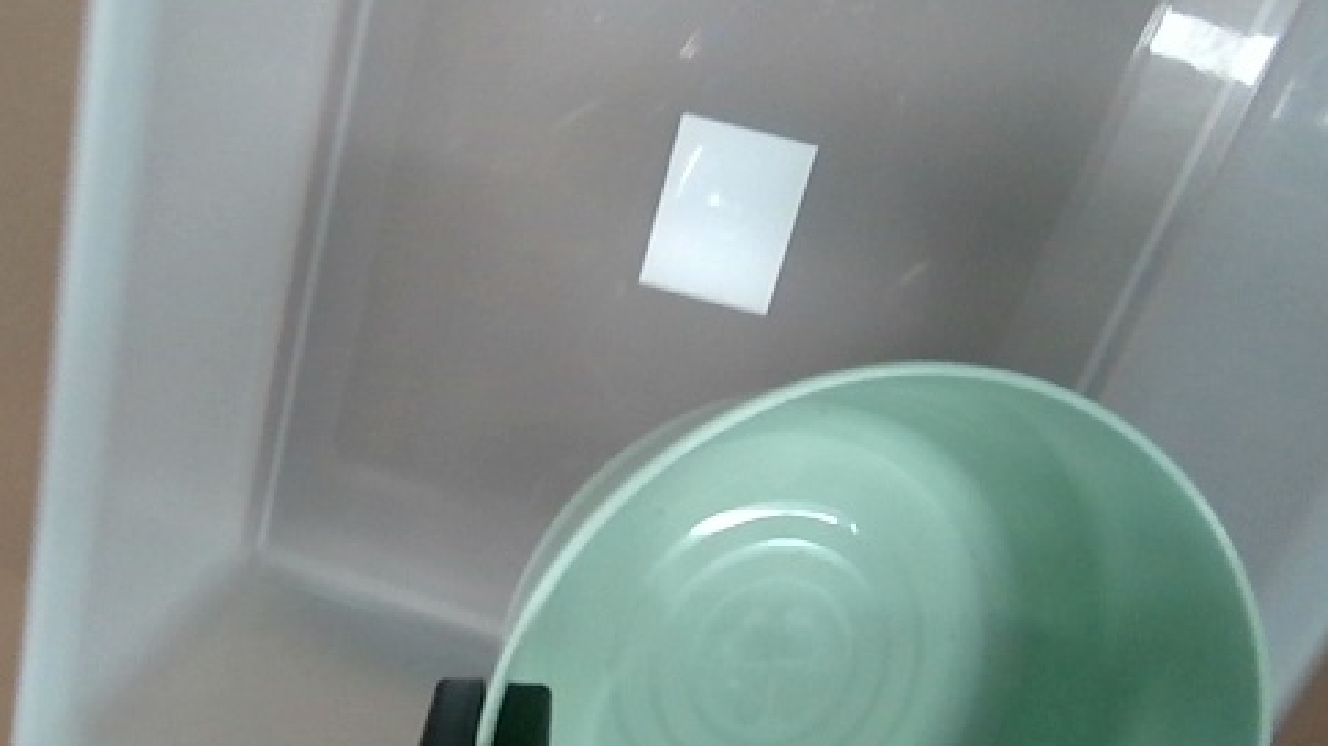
Would the small white label seen at (733, 179) make it through a 7.1 cm-wide passage? Yes or no?
Yes
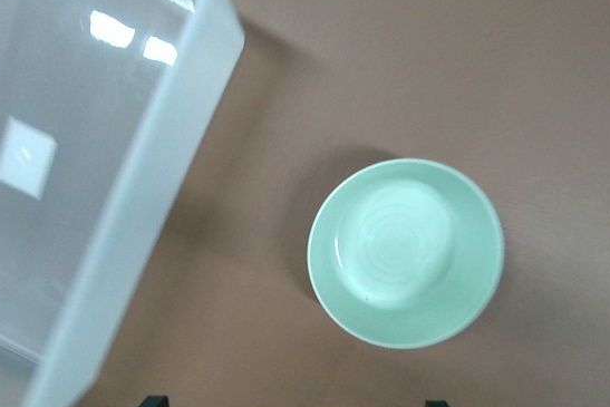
Would the mint green bowl seen at (406, 254) make it through a 5 cm-wide passage? Yes or no?
No
